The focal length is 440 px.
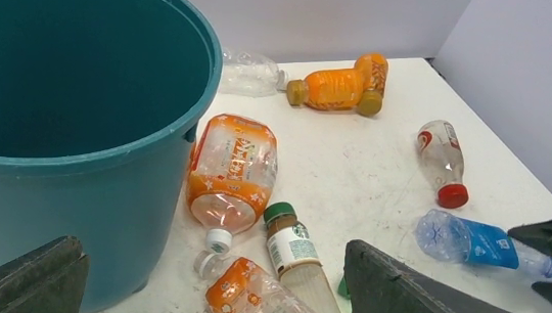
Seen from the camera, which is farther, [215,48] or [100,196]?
[215,48]

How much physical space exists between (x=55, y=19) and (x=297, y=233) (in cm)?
33.5

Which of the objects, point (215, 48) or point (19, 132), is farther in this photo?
point (19, 132)

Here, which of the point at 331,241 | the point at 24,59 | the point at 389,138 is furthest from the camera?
the point at 389,138

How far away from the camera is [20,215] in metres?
0.257

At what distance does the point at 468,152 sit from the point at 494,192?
88 millimetres

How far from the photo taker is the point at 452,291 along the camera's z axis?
0.328ft

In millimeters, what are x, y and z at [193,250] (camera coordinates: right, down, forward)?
(-100, 113, 523)

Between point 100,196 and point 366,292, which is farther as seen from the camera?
point 100,196

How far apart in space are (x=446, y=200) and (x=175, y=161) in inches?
19.60

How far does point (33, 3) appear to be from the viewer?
37.9cm

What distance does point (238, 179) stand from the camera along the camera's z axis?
0.536 m

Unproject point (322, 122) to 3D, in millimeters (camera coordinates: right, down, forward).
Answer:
(75, -56, 763)

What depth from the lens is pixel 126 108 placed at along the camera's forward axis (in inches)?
17.90

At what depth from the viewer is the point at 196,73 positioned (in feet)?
1.200

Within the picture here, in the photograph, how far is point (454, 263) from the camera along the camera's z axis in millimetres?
620

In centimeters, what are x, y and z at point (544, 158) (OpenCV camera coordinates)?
(48.1, 0.5, 85.2)

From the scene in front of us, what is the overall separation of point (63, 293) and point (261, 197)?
0.410m

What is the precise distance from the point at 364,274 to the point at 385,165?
2.031 ft

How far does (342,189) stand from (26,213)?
47.9 cm

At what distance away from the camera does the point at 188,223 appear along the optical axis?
21.57 inches

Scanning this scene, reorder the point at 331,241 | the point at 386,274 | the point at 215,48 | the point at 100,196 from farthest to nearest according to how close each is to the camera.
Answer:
the point at 331,241 → the point at 215,48 → the point at 100,196 → the point at 386,274

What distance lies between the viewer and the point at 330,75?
2.505 feet
